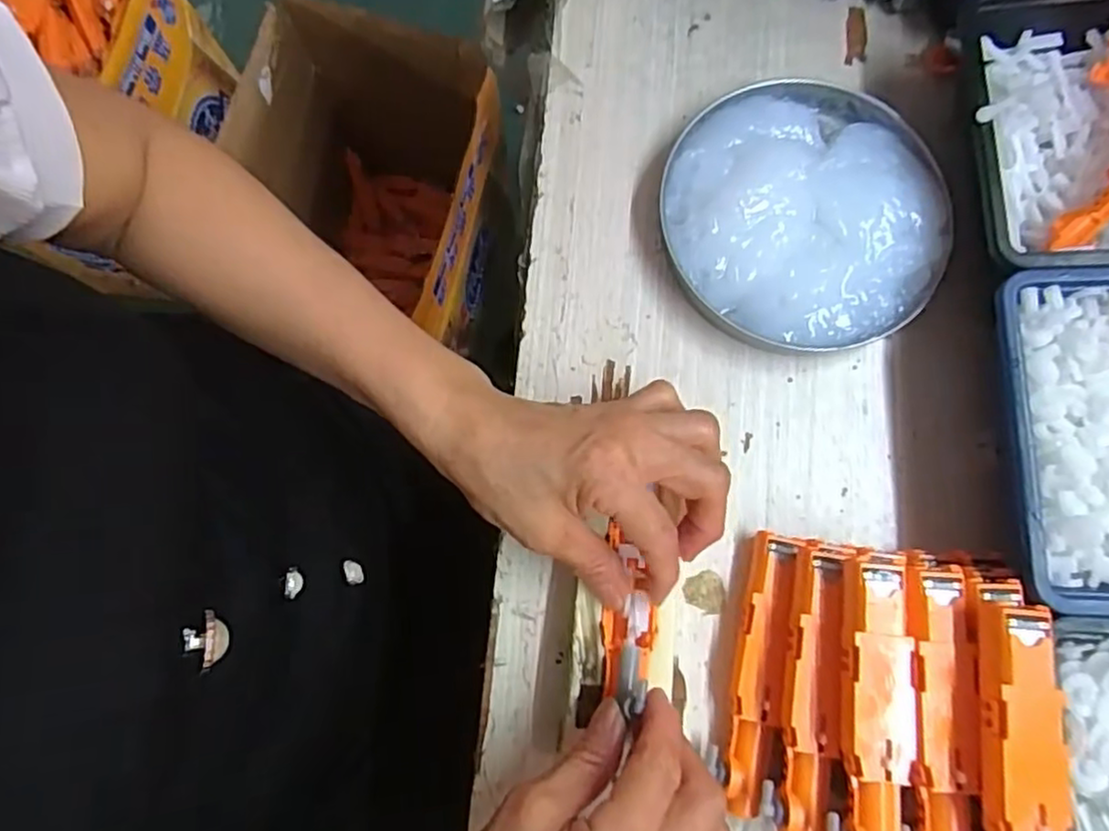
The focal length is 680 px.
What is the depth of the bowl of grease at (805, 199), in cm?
34.6
